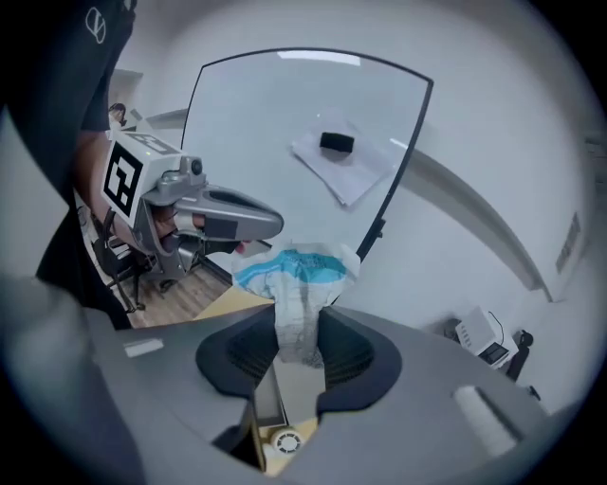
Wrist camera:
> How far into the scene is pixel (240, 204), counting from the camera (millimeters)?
161
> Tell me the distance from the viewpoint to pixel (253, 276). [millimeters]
107
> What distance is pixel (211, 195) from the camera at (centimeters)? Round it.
15
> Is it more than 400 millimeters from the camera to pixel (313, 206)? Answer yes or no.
Yes
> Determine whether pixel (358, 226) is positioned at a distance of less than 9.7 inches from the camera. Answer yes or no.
No
